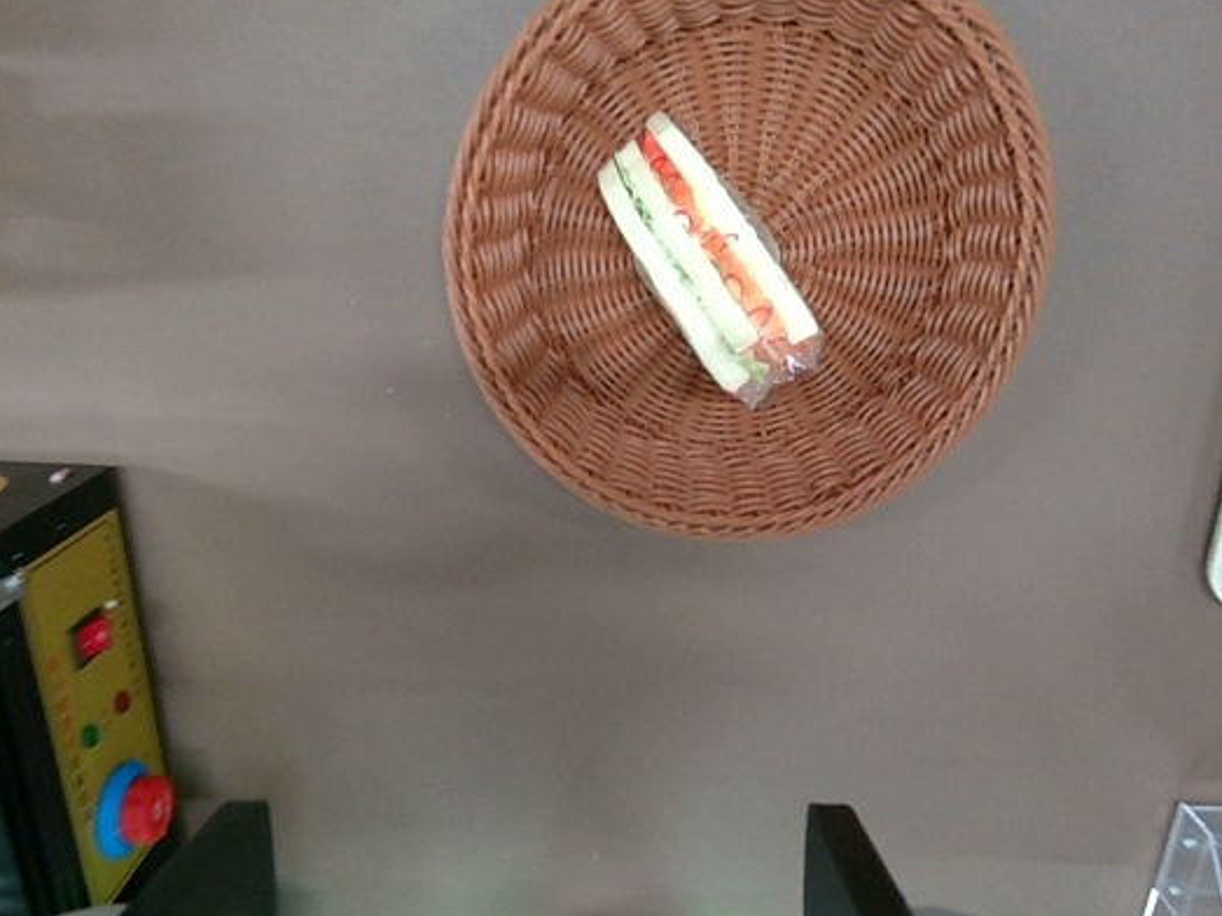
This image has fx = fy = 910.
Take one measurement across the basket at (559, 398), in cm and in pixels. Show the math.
Actual size ≈ 29.3 cm
Opposite edges: (442, 245), (1047, 245)
Size in the image = 1047 - 442 = 605 px
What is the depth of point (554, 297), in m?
0.494
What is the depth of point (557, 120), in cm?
45.6
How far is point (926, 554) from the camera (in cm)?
55.8
